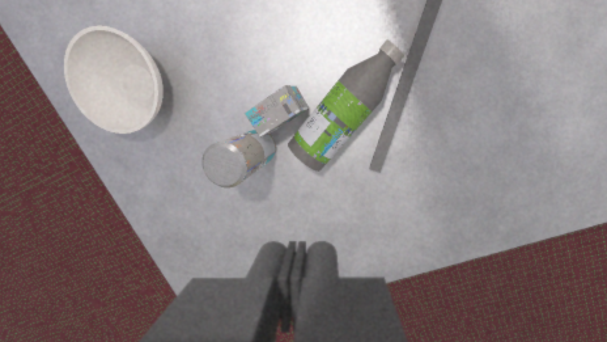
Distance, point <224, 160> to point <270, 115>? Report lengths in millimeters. 86
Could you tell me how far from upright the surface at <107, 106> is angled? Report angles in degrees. 38
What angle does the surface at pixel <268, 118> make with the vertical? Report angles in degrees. 90
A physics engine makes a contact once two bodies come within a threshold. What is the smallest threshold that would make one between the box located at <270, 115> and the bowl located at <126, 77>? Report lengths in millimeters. 125
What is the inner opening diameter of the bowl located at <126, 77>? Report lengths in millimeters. 125
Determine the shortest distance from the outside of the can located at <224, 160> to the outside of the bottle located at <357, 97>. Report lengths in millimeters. 26
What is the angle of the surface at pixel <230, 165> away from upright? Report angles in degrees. 90
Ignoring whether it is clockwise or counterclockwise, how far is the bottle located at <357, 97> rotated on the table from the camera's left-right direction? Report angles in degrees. 51
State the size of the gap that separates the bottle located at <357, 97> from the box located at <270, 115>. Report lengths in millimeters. 9
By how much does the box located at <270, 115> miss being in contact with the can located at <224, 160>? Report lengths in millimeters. 7
